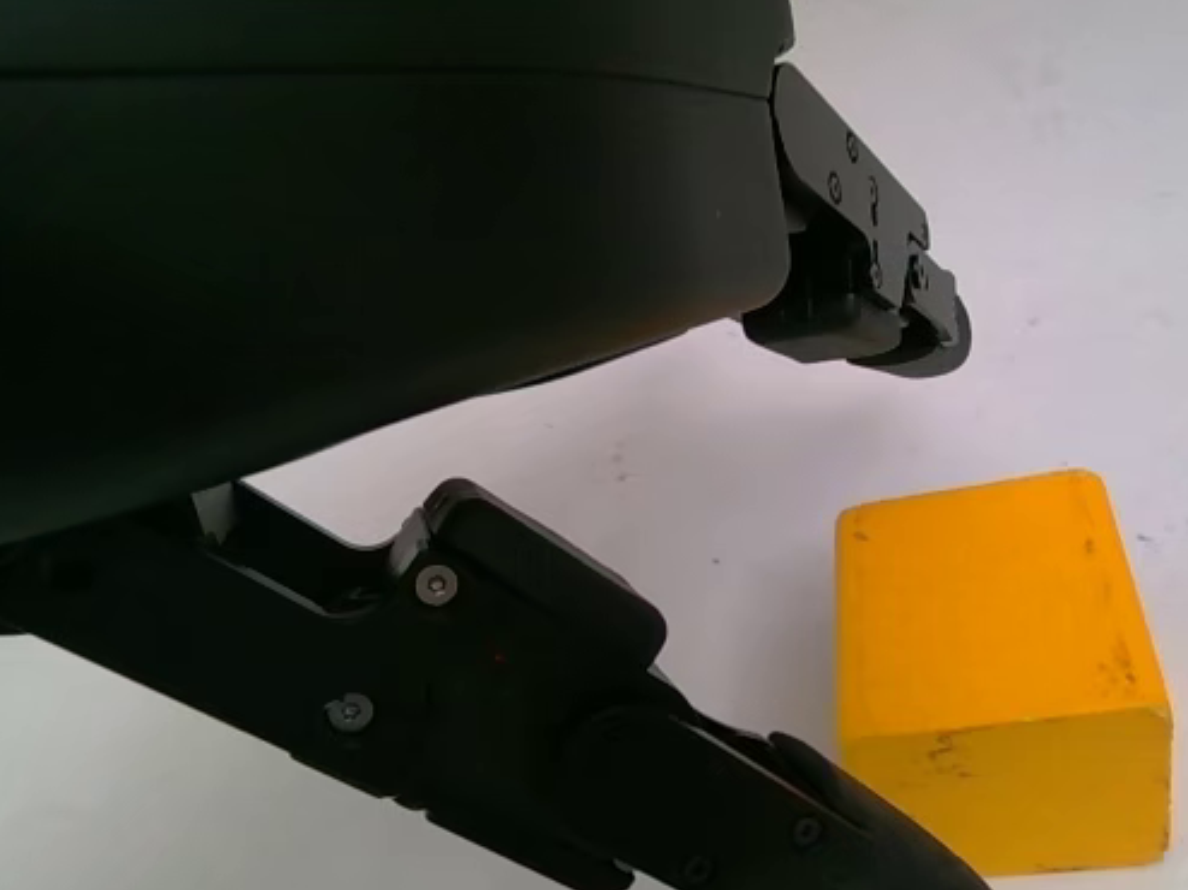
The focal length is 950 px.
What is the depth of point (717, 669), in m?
0.216
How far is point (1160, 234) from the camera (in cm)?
26.5
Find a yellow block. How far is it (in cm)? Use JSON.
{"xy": [999, 684], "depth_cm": 13.7}
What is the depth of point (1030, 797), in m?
0.144
